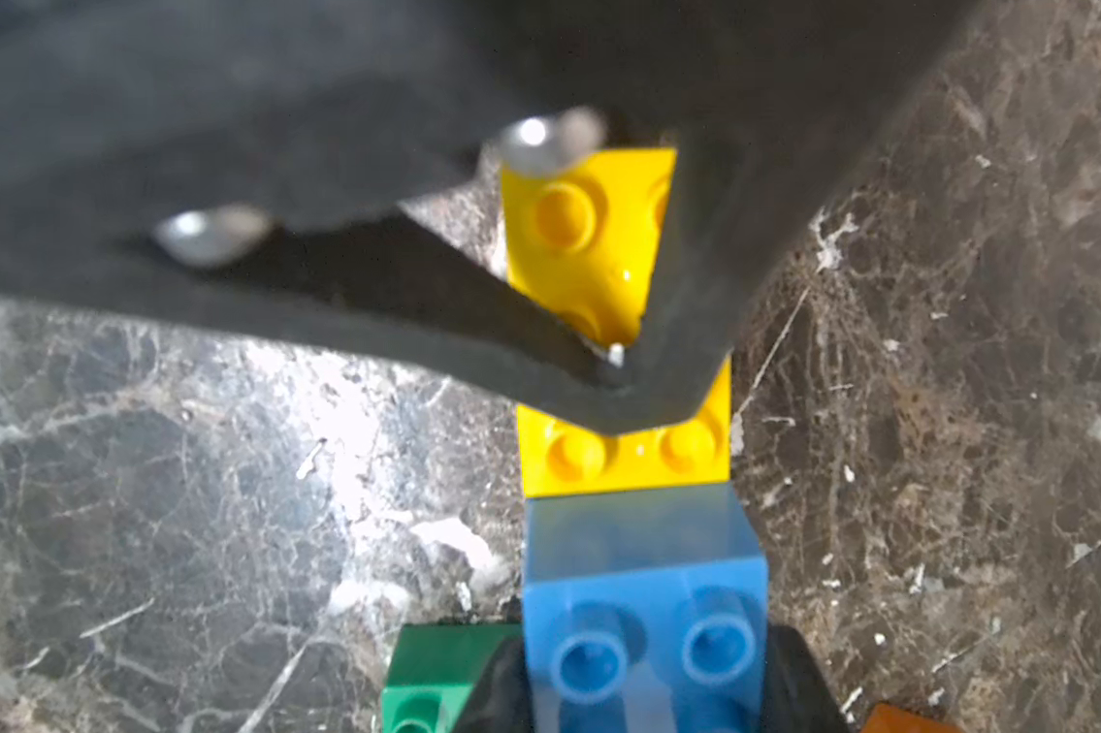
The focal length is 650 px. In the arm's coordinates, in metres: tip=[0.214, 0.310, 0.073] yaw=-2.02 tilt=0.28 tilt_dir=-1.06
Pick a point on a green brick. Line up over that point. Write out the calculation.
Green brick: at (439, 653)
Spot straight below the gripper: (650, 671)
Error right in the picture ≈ -0.041 m
Error up in the picture ≈ -0.043 m, after correcting for the viewing angle (in raw pixels, the point is above the landing spot)
Picture right, in the arm's axes = (cos(yaw), sin(yaw)) = (cos(-2.02), sin(-2.02)) = (-0.434, -0.901)
Picture up, in the arm's axes = (-sin(yaw), cos(yaw)) = (0.901, -0.434)
Move = error right × picture right + error up × picture up = -0.041 × (-0.434, -0.901) + (-0.043) × (0.901, -0.434) = (-0.021, 0.056) m
Goal = tip + move = (0.214, 0.310) + (-0.021, 0.056) = (0.193, 0.366) m
Length of the move = √((-0.021)² + 0.056²) = 0.060 m
Lined up before moving (within 0.02 m)? 0.060 ≥ 0.02, so no
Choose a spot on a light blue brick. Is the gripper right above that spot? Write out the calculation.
Light blue brick: at (646, 568)
Spot straight below the gripper: (650, 671)
Error right in the picture ≈ -0.001 m
Error up in the picture ≈ 0.021 m
Picture right, in the arm's axes = (cos(yaw), sin(yaw)) = (cos(-2.02), sin(-2.02)) = (-0.434, -0.901)
Picture up, in the arm's axes = (-sin(yaw), cos(yaw)) = (0.901, -0.434)
Move = error right × picture right + error up × picture up = -0.001 × (-0.434, -0.901) + 0.021 × (0.901, -0.434) = (0.019, -0.008) m
Goal = tip + move = (0.214, 0.310) + (0.019, -0.008) = (0.233, 0.302) m
Length of the move = √(0.019² + (-0.008)²) = 0.021 m
Lined up (within 0.02 m)? 0.021 ≥ 0.02, so no
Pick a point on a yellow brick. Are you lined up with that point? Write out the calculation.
Yellow brick: at (582, 220)
Spot straight below the gripper: (650, 671)
Error right in the picture ≈ -0.008 m
Error up in the picture ≈ 0.060 m
Picture right, in the arm's axes = (cos(yaw), sin(yaw)) = (cos(-2.02), sin(-2.02)) = (-0.434, -0.901)
Picture up, in the arm's axes = (-sin(yaw), cos(yaw)) = (0.901, -0.434)
Move = error right × picture right + error up × picture up = -0.008 × (-0.434, -0.901) + 0.060 × (0.901, -0.434) = (0.058, -0.019) m
Goal = tip + move = (0.214, 0.310) + (0.058, -0.019) = (0.272, 0.291) m
Length of the move = √(0.058² + (-0.019)²) = 0.061 m
Lined up (within 0.02 m)? 0.061 ≥ 0.02, so no
